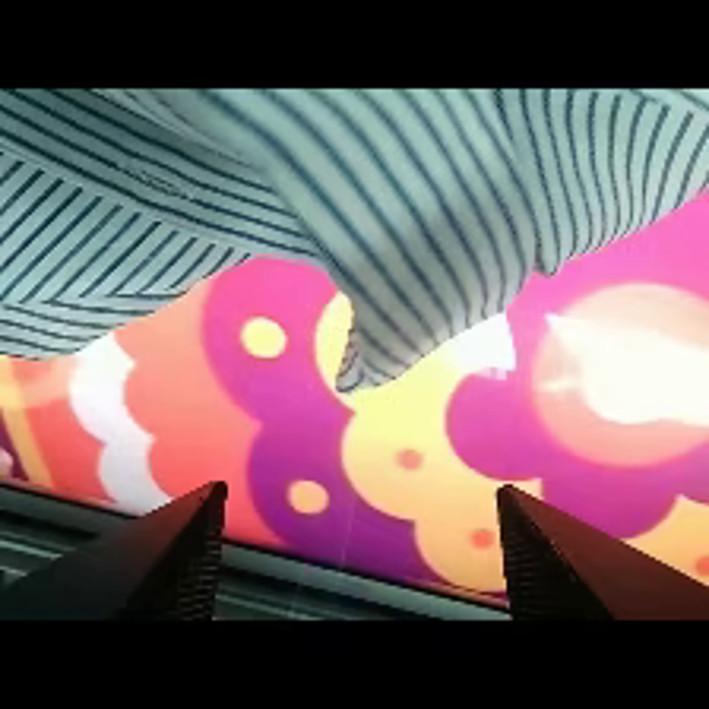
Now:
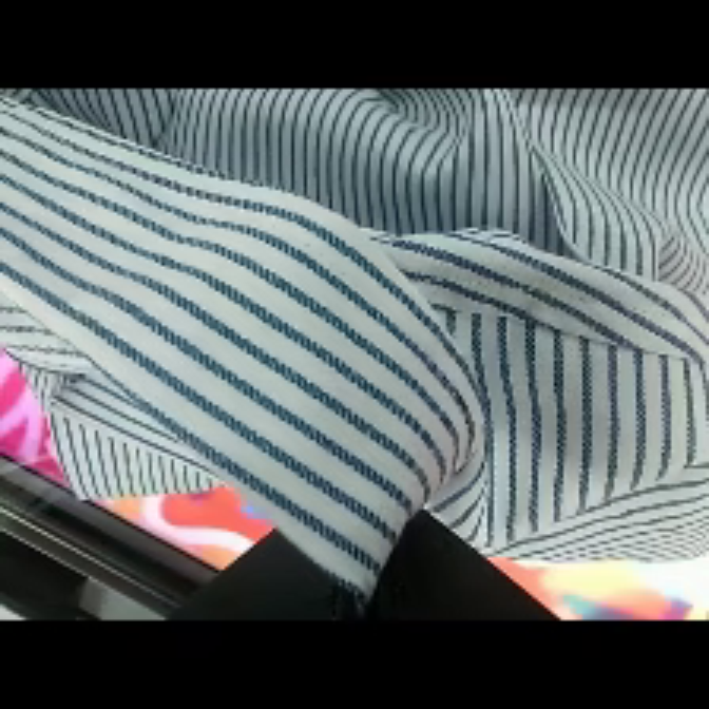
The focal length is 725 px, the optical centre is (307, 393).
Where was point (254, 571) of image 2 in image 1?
on the gripper
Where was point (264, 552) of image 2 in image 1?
on the gripper
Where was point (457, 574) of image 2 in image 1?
on the gripper
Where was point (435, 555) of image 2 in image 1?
on the gripper
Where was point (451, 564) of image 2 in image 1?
on the gripper
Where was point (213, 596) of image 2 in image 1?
on the gripper
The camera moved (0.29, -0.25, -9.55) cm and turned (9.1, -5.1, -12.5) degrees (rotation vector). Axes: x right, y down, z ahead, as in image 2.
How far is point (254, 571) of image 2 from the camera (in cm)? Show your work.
In image 1: it moves with the camera, so can't triangulate
Estimated depth ≈ 11.3 cm
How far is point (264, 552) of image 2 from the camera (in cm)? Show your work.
In image 1: it moves with the camera, so can't triangulate
Estimated depth ≈ 12.1 cm
